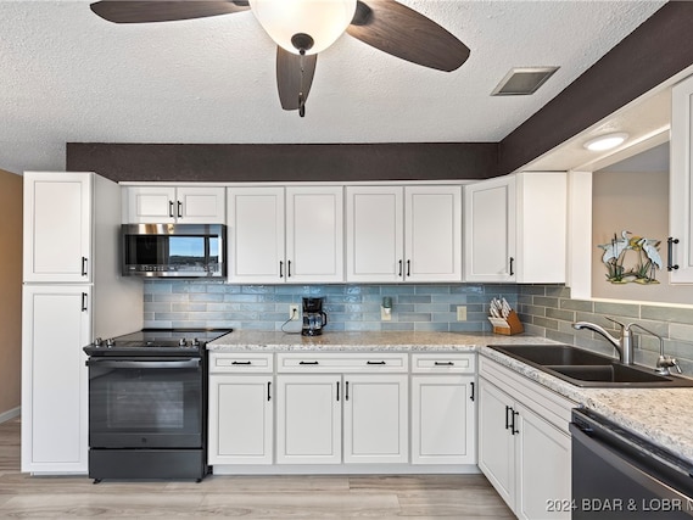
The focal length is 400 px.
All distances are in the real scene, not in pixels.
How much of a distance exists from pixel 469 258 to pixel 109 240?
8.39ft

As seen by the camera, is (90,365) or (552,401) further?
(90,365)

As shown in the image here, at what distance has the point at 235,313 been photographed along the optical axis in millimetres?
3219

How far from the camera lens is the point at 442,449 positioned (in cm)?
266

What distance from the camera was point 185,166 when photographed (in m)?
2.99

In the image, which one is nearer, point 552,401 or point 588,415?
point 588,415

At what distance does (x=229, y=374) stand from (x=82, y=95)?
6.06 feet

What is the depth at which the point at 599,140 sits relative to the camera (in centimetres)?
208

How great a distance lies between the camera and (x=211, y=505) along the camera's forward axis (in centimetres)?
232

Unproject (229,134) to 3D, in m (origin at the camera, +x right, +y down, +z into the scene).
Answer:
(-0.83, -0.89, 2.82)

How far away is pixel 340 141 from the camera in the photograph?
9.86ft

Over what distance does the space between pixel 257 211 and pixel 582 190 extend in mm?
2197

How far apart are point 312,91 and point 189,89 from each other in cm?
66

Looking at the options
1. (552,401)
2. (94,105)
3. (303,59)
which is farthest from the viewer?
(94,105)

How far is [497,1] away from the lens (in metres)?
1.50

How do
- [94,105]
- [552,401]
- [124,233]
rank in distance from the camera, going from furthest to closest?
[124,233], [94,105], [552,401]

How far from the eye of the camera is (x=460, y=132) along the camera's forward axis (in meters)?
2.85

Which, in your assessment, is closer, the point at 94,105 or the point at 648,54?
the point at 648,54

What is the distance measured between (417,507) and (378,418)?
1.75 ft

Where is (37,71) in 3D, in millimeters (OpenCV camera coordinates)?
(-1501, -916, 1896)

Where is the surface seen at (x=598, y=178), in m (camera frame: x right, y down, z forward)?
(1.66, -0.54, 2.74)

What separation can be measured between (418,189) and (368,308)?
3.34ft

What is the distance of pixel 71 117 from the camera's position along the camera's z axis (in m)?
2.46
